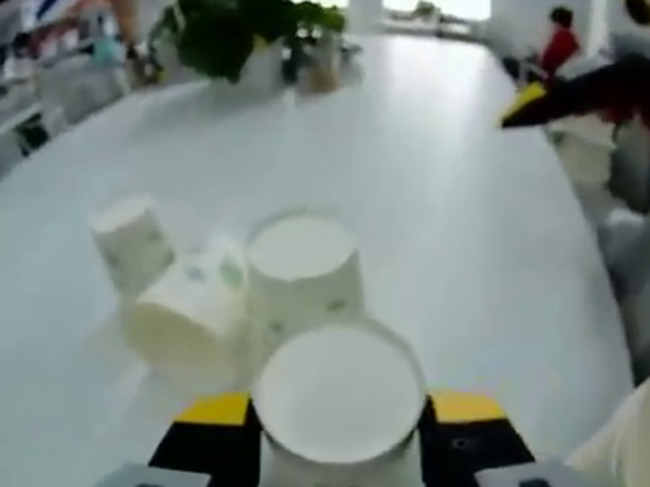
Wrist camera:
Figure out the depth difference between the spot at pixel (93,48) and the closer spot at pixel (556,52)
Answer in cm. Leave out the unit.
82.5

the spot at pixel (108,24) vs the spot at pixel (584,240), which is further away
spot at pixel (108,24)

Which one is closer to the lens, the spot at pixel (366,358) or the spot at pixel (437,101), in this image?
spot at pixel (366,358)

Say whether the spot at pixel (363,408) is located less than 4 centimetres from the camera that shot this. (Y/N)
N

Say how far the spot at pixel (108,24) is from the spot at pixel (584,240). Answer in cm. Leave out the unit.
464.1

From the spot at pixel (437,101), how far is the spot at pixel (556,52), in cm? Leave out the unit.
254.4

